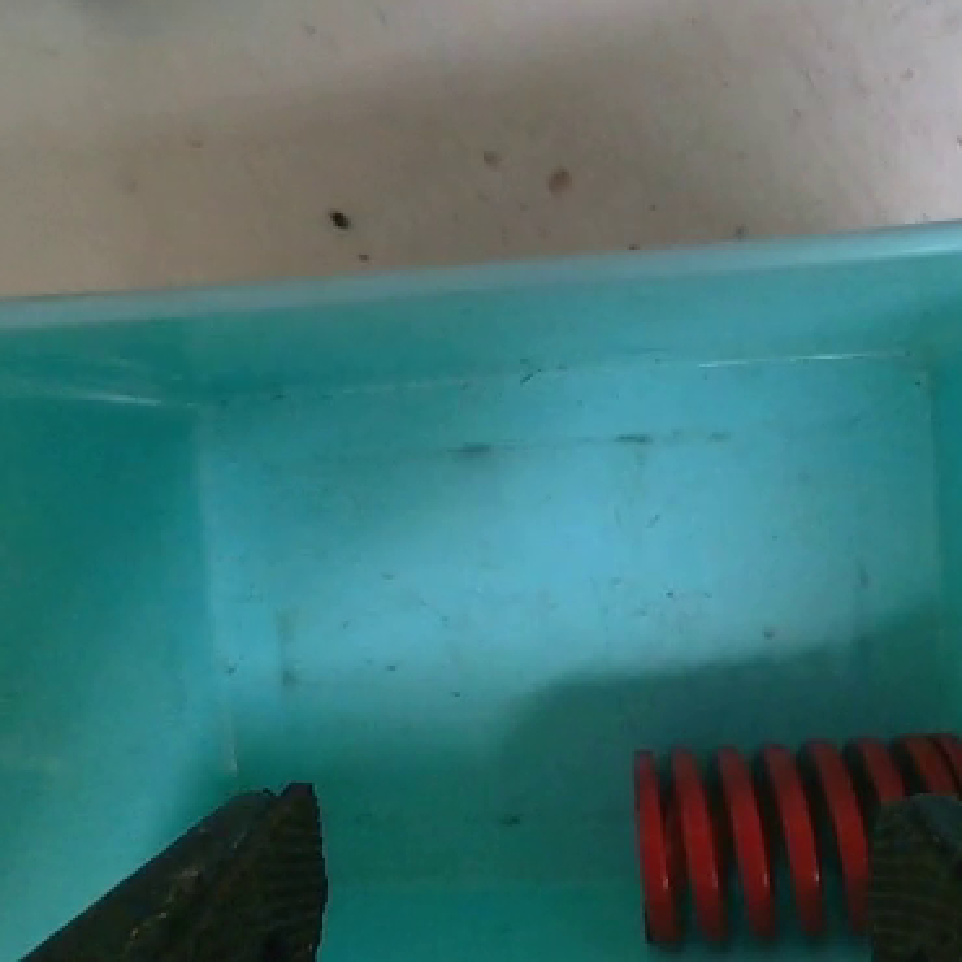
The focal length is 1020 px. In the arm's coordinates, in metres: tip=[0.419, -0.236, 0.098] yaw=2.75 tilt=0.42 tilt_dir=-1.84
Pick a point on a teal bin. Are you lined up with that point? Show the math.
Teal bin: pixel (422, 547)
Going straight down, the gripper lands at: (636, 678)
Gap right in the image ~ -0.036 m
Gap up in the image ~ 0.023 m
Image right, in the arm's axes = (cos(yaw), sin(yaw)) = (cos(2.75), sin(2.75)) = (-0.924, 0.382)
Image up, in the arm's axes = (-sin(yaw), cos(yaw)) = (-0.382, -0.924)
Move = gap right * image right + gap up * image up = -0.036 * (-0.924, 0.382) + 0.023 * (-0.382, -0.924) = (0.024, -0.035) m
Goal = tip + move = (0.419, -0.236) + (0.024, -0.035) = (0.443, -0.271) m
Distance to move = sqrt(0.024**2 + (-0.035)**2) = 0.042 m
Lined up (within 0.02 m)? 0.042 >= 0.02, so no
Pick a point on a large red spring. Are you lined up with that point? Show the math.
Large red spring: pixel (734, 833)
Going straight down, the gripper lands at: (636, 678)
Gap right in the image ~ 0.016 m
Gap up in the image ~ -0.018 m
Image right, in the arm's axes = (cos(yaw), sin(yaw)) = (cos(2.75), sin(2.75)) = (-0.924, 0.382)
Image up, in the arm's axes = (-sin(yaw), cos(yaw)) = (-0.382, -0.924)
Move = gap right * image right + gap up * image up = 0.016 * (-0.924, 0.382) + (-0.018) * (-0.382, -0.924) = (-0.008, 0.023) m
Goal = tip + move = (0.419, -0.236) + (-0.008, 0.023) = (0.411, -0.213) m
Distance to move = sqrt((-0.008)**2 + 0.023**2) = 0.024 m
Lined up (within 0.02 m)? 0.024 >= 0.02, so no
